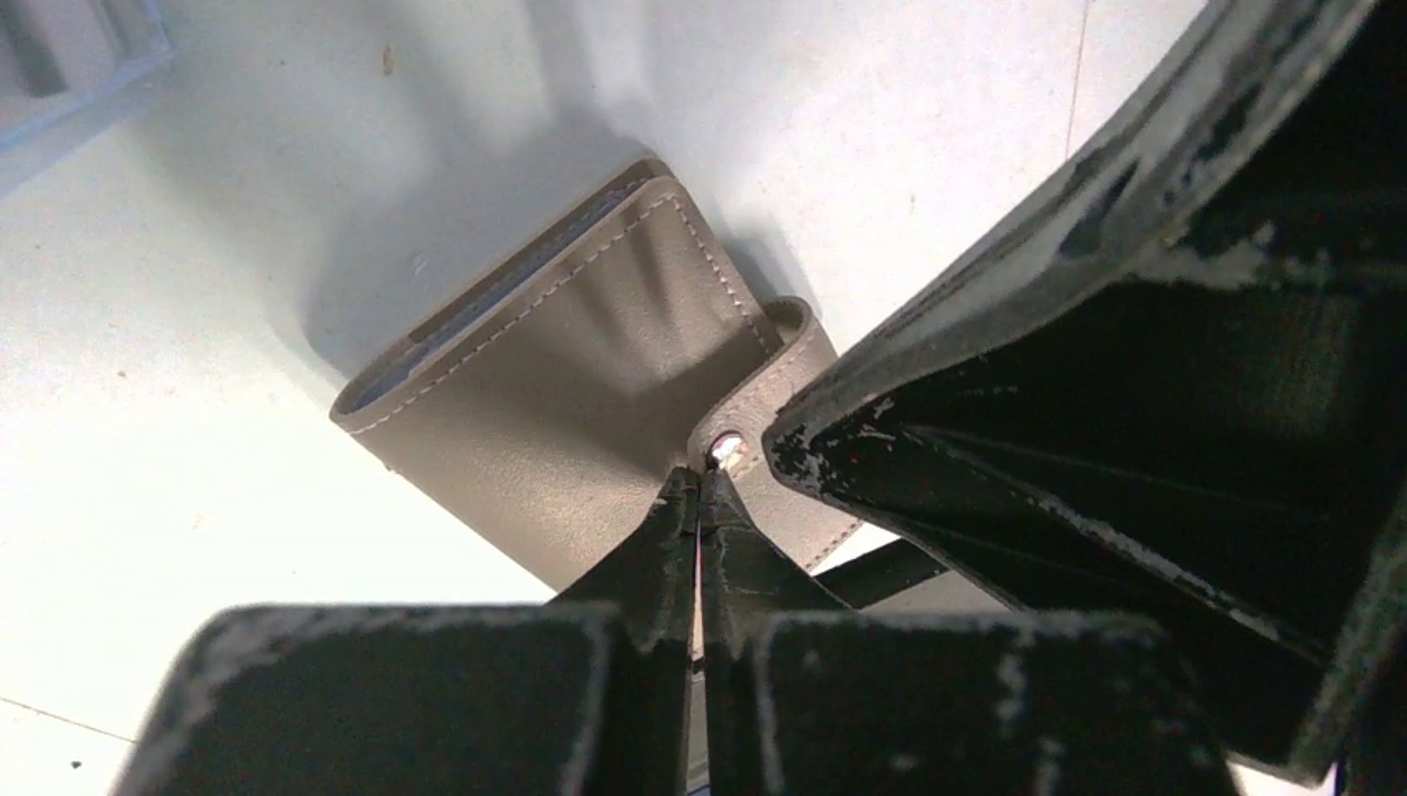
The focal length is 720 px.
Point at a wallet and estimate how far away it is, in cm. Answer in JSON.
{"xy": [608, 364], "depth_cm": 13.7}
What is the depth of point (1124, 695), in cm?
3.2
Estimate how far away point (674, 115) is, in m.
0.131
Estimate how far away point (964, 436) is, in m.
0.091
